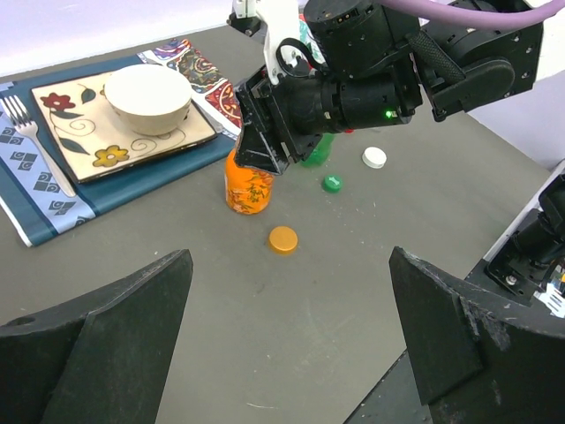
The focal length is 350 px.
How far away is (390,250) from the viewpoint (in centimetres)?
50.0

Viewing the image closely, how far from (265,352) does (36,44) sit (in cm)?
63.1

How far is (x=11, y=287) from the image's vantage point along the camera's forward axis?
0.372 metres

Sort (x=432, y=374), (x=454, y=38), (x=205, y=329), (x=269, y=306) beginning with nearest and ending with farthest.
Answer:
(x=432, y=374), (x=454, y=38), (x=205, y=329), (x=269, y=306)

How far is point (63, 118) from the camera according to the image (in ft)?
1.645

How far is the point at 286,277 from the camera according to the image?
0.443m

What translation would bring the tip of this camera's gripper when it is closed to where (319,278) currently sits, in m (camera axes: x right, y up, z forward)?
(0.041, -0.067, 0.302)

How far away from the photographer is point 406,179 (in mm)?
591

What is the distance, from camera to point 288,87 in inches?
12.49

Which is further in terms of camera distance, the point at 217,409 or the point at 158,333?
the point at 217,409

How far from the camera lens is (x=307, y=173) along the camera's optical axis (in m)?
0.554

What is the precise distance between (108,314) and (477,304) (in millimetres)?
92

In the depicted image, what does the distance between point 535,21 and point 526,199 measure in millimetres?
510

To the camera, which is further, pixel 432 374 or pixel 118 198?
pixel 118 198

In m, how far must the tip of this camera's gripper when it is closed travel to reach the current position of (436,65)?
0.184

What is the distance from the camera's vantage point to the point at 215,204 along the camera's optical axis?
0.486 metres

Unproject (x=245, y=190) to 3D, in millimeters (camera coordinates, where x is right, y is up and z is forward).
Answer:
(-52, 28, 441)

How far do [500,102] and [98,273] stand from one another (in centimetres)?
82.5

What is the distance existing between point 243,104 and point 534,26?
8.91 inches

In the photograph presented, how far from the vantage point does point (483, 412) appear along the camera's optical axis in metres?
0.077

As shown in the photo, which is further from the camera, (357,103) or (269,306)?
(269,306)

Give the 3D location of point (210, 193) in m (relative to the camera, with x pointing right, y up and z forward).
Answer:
(-0.110, 0.027, 0.496)

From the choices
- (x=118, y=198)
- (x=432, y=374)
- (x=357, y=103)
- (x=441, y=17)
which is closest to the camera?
(x=432, y=374)

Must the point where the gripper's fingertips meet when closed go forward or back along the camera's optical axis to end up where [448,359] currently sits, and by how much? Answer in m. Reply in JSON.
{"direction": "back", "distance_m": 0.055}

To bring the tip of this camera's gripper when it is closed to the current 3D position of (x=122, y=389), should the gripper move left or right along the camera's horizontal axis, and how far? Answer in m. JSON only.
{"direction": "left", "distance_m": 0.045}

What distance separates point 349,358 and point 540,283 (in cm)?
32.5

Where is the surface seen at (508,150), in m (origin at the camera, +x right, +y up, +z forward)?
(0.457, 0.128, 0.704)
